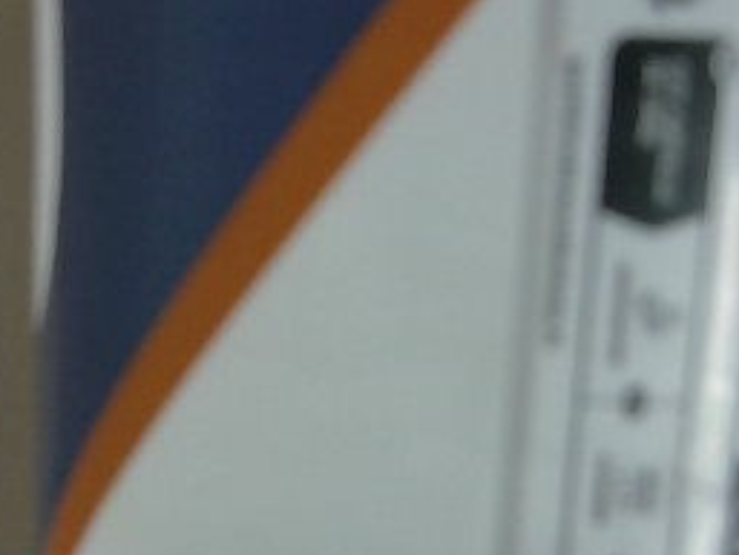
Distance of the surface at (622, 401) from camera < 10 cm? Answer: Yes.
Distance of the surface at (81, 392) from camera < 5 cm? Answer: No.
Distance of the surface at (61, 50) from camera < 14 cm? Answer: Yes.
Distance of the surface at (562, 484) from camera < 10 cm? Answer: Yes.
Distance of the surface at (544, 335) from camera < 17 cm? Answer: Yes.
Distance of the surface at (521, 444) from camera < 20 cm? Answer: Yes.
